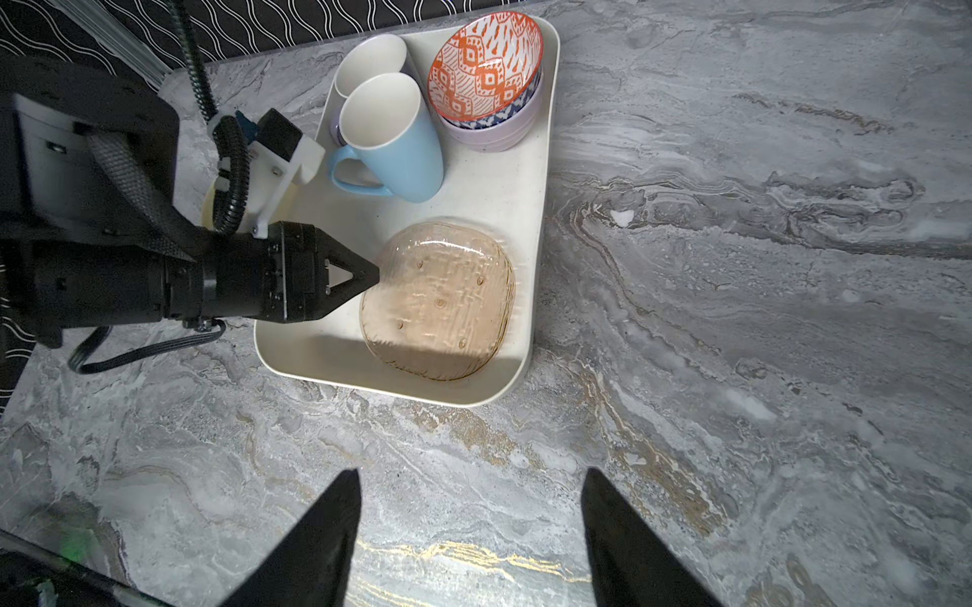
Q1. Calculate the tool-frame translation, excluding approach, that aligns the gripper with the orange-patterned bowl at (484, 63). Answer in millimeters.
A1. The gripper should go 22 mm right and 131 mm up.

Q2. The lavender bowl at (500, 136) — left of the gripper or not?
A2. no

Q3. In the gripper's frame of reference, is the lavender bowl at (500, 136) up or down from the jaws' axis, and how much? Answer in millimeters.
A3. The up/down offset of the lavender bowl at (500, 136) from the tool axis, in the tool frame, is 66 mm up.

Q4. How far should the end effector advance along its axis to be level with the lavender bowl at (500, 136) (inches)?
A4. Close to 12.0 in.

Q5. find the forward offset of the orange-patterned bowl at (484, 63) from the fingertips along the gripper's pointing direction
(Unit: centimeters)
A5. About 37.5 cm along the axis.

